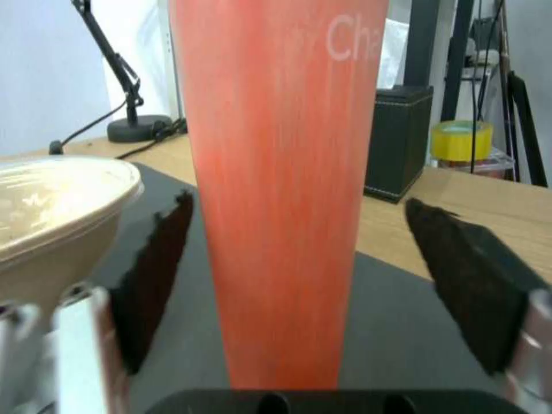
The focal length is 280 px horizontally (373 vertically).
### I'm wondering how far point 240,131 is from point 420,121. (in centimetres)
approximately 33.6 cm

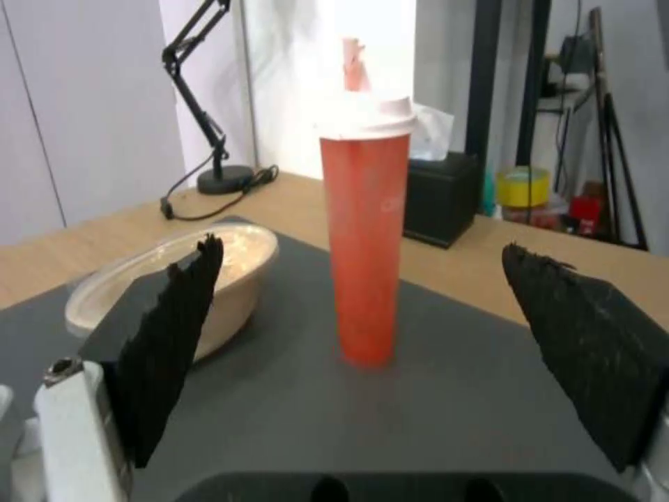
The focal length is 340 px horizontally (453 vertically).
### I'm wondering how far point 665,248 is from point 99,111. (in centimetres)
approximately 295.6 cm

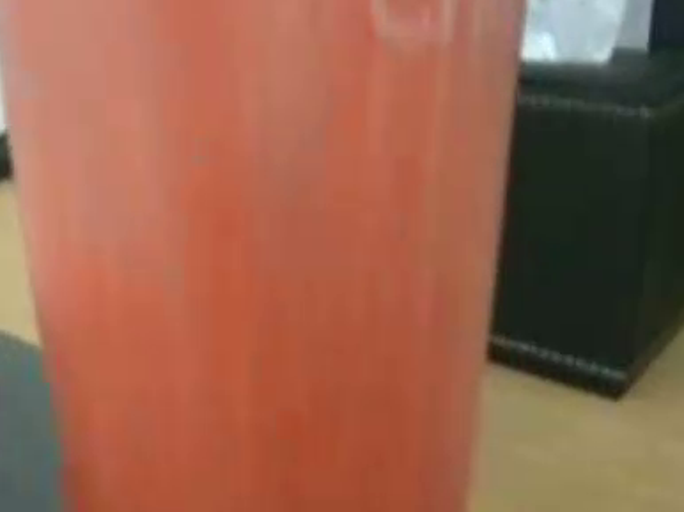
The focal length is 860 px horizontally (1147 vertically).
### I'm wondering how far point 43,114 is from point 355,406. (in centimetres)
approximately 4.5 cm

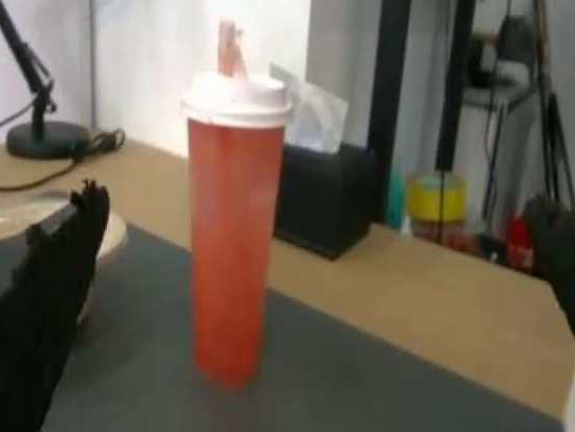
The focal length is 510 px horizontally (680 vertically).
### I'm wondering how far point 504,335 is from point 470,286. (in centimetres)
approximately 9.4 cm

